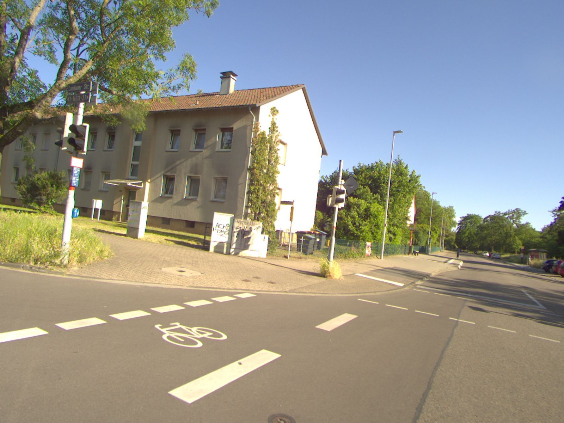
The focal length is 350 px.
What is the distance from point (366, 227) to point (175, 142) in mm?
14346

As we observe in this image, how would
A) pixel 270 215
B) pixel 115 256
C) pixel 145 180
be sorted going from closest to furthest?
pixel 115 256 → pixel 270 215 → pixel 145 180

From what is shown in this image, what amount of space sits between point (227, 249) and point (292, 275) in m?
3.78

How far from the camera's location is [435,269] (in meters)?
21.6

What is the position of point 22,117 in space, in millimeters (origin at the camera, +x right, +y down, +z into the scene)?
(-8387, -2908, 11436)

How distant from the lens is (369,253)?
72.7ft

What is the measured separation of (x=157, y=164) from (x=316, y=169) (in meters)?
11.2

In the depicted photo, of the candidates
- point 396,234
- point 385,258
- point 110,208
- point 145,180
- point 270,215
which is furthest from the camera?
point 396,234

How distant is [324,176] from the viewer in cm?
3250

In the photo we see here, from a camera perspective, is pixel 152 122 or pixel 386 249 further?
pixel 386 249

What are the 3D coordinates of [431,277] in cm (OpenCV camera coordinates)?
(752, 320, 1731)

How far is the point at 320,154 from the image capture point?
2676 centimetres

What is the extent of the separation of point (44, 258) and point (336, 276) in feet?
25.1

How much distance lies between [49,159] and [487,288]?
31.1 metres

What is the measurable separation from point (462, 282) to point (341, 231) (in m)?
10.4

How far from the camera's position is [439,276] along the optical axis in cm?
1842

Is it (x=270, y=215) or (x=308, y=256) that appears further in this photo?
(x=308, y=256)

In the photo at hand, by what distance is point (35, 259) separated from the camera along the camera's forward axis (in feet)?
23.8

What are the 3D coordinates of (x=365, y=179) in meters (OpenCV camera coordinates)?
(7.07, -2.55, 29.26)

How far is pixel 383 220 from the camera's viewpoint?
26.3 meters

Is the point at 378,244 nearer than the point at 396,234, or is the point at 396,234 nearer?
the point at 378,244

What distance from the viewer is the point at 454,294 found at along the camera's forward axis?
11.6 metres

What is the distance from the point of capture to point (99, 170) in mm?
24945
